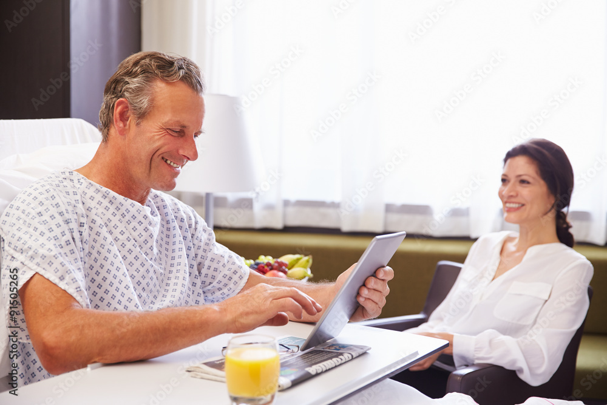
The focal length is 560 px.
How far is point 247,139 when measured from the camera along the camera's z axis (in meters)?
2.25

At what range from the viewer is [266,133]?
10.4ft

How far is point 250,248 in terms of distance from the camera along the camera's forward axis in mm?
3023

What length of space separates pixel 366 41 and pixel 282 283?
183 centimetres

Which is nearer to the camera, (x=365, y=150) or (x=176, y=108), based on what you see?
(x=176, y=108)

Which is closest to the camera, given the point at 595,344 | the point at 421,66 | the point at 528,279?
the point at 528,279

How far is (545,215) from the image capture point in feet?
7.08

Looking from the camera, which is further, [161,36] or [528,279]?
[161,36]

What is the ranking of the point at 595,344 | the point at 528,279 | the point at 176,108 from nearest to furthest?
the point at 176,108 < the point at 528,279 < the point at 595,344

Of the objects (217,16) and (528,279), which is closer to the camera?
(528,279)

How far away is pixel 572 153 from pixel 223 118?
179cm

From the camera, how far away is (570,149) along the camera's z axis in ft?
9.21

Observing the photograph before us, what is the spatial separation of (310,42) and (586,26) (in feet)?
4.61

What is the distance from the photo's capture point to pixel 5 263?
3.68ft

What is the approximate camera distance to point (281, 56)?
313cm

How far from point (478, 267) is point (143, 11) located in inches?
93.0

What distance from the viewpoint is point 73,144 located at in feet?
6.48

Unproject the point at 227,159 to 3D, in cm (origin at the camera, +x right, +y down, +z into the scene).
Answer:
(-30, -17, 219)

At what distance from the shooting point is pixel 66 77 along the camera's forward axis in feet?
8.44

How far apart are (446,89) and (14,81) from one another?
2.14 metres

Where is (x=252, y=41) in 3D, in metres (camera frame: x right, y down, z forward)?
(-0.29, -0.91, 3.15)

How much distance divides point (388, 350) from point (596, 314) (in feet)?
6.17

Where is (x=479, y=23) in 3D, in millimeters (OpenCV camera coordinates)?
(914, -925, 2877)
